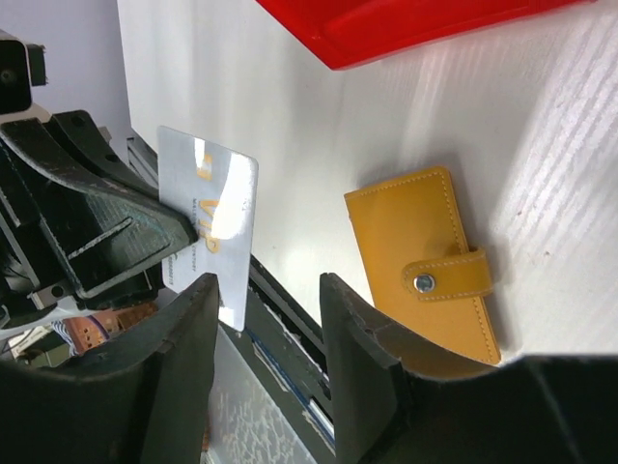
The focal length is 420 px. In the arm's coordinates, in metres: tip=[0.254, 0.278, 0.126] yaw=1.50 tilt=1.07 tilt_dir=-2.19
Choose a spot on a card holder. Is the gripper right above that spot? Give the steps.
Card holder: pixel (426, 273)
Going straight down, the gripper lands at: (452, 220)
Offset right in the picture: about 0.003 m
Offset up in the picture: about -0.023 m
Picture right, in the arm's axes = (cos(yaw), sin(yaw)) = (cos(1.50), sin(1.50)) = (0.071, 0.997)
Picture up, in the arm's axes = (-sin(yaw), cos(yaw)) = (-0.997, 0.071)
Move = offset right * picture right + offset up * picture up = 0.003 * (0.071, 0.997) + (-0.023) * (-0.997, 0.071) = (0.023, 0.001) m
Target = tip + move = (0.254, 0.278) + (0.023, 0.001) = (0.277, 0.279) m
Length of the move = sqrt(0.023^2 + 0.001^2) = 0.023 m
Lined up (within 0.02 m)? 0.023 >= 0.02, so no
